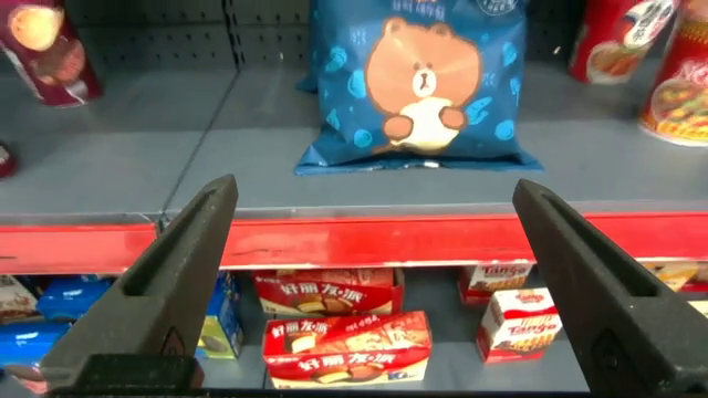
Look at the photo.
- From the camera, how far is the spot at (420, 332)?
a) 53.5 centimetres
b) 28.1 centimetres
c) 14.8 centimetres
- a) 53.5 centimetres
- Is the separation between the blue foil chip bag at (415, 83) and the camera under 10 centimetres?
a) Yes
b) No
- b) No
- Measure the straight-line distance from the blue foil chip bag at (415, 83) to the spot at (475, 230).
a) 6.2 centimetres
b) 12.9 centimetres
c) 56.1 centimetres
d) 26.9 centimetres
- b) 12.9 centimetres
